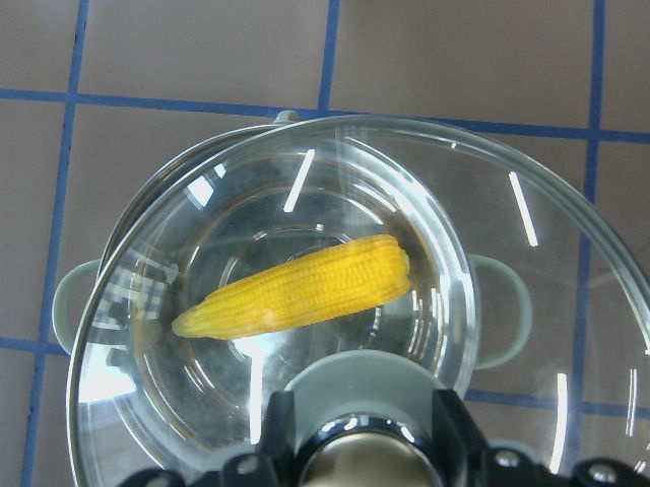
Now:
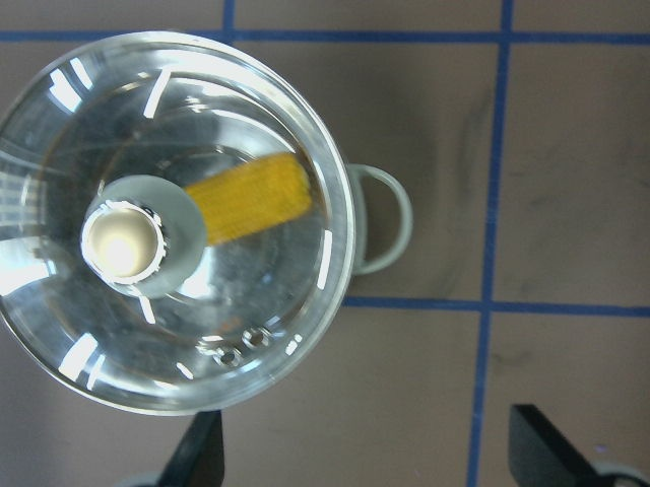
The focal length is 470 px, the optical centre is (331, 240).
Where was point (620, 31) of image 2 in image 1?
out of view
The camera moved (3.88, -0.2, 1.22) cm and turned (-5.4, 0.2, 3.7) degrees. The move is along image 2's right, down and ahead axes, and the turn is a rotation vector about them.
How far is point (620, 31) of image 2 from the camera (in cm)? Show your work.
Match in image 1: out of view, so can't triangulate
Depth ~ 38.8 cm
